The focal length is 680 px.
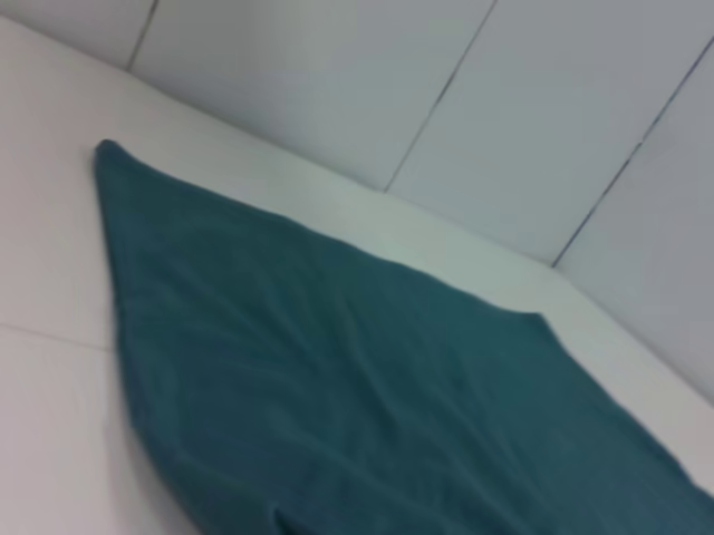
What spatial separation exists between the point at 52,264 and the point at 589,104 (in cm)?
89.3

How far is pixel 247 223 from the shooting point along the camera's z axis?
0.58 meters

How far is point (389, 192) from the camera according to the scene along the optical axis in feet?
3.33

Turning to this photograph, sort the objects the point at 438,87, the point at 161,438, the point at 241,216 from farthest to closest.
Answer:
the point at 438,87 > the point at 241,216 > the point at 161,438

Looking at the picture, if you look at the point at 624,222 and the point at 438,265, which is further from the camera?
the point at 624,222

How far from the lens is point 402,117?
96.6cm

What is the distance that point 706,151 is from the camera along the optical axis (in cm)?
101.5

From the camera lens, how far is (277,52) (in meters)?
0.88

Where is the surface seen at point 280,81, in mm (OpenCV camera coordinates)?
(-90, -250, 894)

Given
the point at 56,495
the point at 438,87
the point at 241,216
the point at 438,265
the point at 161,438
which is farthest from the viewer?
the point at 438,87

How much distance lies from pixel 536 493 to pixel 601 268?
759 millimetres

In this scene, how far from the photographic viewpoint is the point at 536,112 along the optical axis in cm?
102.6

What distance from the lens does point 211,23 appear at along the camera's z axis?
83.8cm

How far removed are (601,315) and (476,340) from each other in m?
0.48

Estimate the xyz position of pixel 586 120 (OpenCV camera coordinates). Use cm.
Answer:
(36.6, -23.5, 106.1)

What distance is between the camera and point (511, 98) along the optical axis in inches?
39.53

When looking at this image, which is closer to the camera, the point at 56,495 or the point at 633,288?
the point at 56,495

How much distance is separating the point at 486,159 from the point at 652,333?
0.35 m

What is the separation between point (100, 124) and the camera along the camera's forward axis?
0.62 m

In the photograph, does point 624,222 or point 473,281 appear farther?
point 624,222

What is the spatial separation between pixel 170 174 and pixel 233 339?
0.813 feet

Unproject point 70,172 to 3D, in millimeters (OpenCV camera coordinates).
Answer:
(-201, -72, 494)

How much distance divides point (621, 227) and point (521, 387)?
2.012 ft
